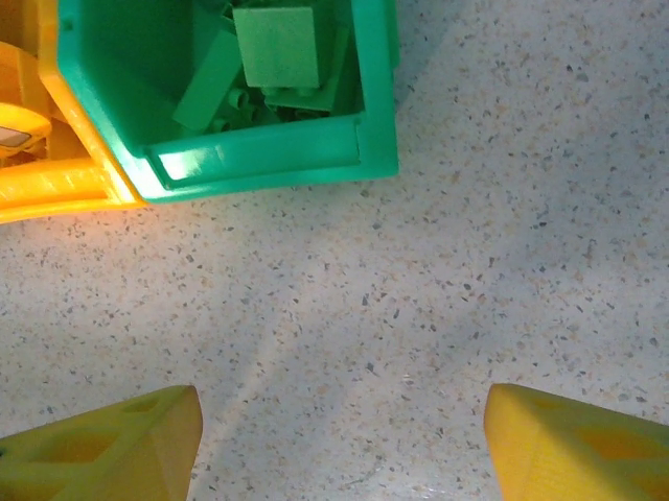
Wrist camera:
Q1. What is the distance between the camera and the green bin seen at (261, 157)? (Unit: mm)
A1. Approx. 173 mm.

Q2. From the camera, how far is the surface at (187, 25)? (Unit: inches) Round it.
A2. Approx. 9 in.

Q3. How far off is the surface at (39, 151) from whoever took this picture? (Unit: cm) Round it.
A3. Approx. 22 cm.

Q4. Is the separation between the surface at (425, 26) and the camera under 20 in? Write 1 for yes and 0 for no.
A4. 1

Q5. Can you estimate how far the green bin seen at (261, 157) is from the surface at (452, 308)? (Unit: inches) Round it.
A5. Approx. 4 in.

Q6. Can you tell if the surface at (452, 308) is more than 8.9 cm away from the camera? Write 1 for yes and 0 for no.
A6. 1

